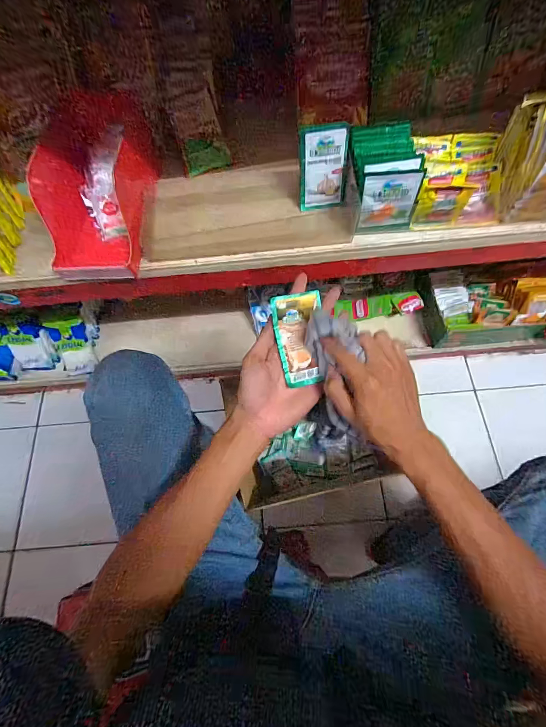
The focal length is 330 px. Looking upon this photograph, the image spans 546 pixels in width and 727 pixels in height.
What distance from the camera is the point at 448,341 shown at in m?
0.793

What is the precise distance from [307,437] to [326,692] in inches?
19.43

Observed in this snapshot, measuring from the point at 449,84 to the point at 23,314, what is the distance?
0.976m

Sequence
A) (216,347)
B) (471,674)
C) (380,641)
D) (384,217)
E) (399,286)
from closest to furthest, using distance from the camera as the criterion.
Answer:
(471,674) < (380,641) < (384,217) < (399,286) < (216,347)

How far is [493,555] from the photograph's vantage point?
0.315m

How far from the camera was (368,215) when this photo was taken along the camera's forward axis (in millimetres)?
459

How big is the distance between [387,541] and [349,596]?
320 millimetres

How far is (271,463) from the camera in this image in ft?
2.682

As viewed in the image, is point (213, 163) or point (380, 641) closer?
point (380, 641)

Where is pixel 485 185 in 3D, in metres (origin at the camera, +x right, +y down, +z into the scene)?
(0.305, -0.256, 0.473)

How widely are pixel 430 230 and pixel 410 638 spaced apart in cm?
51.9

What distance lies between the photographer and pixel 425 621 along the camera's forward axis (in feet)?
1.221

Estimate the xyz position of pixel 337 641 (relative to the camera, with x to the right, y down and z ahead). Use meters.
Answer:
(0.074, 0.322, 0.381)

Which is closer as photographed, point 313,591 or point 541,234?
point 313,591

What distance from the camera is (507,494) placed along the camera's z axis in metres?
0.408

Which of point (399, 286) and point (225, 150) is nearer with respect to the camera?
point (225, 150)

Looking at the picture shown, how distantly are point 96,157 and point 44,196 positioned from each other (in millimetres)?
102

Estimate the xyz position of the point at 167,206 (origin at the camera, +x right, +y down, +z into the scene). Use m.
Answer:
(-0.166, -0.246, 0.516)

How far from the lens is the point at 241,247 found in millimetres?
528

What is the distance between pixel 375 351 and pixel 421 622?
0.314 m

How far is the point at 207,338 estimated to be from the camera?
93.4cm

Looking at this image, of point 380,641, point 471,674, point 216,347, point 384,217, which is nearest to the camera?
point 471,674

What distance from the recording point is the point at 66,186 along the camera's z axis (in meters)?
0.457
